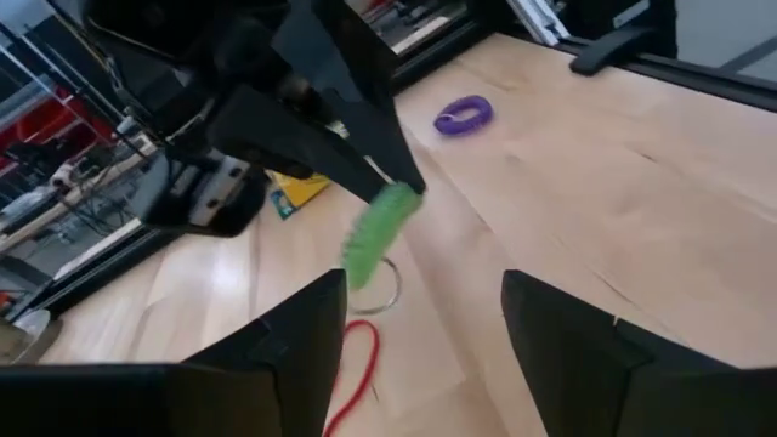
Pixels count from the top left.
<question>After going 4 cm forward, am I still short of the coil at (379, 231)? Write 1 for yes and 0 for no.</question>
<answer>0</answer>
